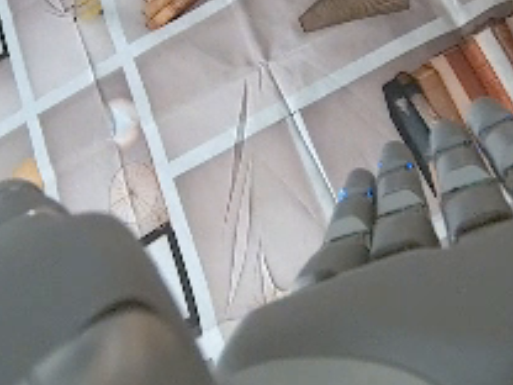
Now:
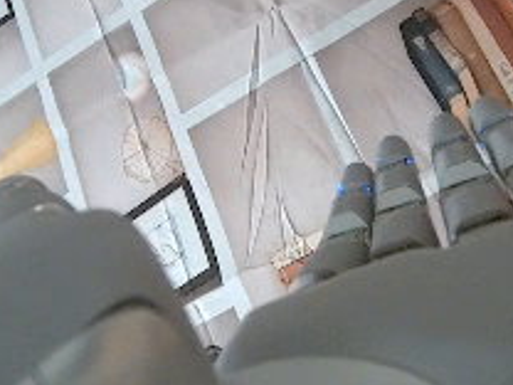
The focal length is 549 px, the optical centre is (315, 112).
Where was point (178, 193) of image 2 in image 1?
[162, 241]
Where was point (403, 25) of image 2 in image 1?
[386, 87]
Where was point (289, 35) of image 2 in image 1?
[277, 90]
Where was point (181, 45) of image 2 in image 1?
[171, 94]
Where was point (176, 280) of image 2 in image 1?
hidden
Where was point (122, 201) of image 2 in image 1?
hidden
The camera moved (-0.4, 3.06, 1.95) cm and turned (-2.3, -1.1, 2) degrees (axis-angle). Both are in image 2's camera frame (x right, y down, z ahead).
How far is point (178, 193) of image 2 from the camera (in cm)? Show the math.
Match in image 1: (162, 241)
Lens distortion: small, but non-square pixels can throw off triangulation
Estimated depth: about 57.4 cm
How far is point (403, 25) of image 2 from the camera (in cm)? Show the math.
Match in image 1: (386, 87)
Lens distortion: small, but non-square pixels can throw off triangulation
Estimated depth: about 54.4 cm
